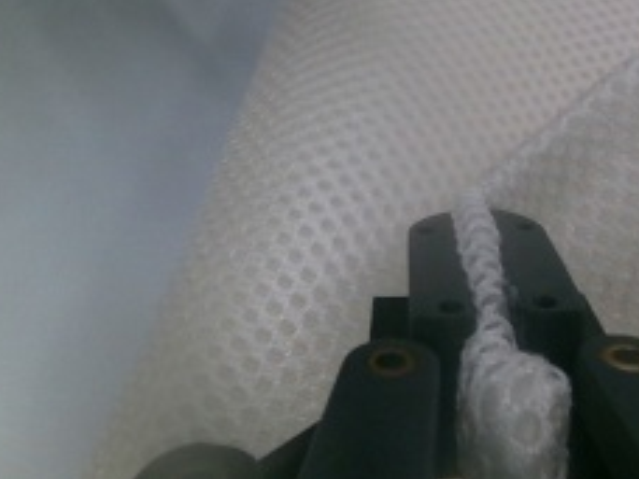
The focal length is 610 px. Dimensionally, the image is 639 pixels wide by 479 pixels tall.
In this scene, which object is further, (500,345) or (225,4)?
(225,4)

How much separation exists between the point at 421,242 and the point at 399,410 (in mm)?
37

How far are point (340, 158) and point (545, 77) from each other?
0.220 ft

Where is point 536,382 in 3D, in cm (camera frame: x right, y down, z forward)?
(2.5, 1.7, 6.8)

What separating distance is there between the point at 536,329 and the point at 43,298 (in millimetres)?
132

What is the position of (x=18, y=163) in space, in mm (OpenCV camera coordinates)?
(-85, -22, 189)

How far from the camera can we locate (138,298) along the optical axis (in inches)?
6.31

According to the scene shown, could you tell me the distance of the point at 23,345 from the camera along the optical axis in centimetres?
15.9

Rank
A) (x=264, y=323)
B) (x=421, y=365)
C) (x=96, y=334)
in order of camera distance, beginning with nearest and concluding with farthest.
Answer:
1. (x=421, y=365)
2. (x=264, y=323)
3. (x=96, y=334)

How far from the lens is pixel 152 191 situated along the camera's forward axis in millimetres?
176

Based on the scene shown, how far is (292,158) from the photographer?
12.8 centimetres

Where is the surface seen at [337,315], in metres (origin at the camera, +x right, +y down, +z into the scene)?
(0.003, 0.013, 0.105)

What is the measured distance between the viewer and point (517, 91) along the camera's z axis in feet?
0.500

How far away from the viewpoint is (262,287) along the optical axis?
0.106m

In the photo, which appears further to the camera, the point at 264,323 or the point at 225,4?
the point at 225,4

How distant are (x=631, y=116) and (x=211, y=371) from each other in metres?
0.086

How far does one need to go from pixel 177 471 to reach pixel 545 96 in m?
0.130

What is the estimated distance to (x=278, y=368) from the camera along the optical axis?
0.101m

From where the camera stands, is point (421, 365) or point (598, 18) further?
point (598, 18)

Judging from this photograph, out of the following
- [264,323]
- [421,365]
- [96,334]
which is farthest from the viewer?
[96,334]

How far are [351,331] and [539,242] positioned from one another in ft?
0.115

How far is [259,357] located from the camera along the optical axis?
0.332 feet

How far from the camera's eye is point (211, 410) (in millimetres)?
100
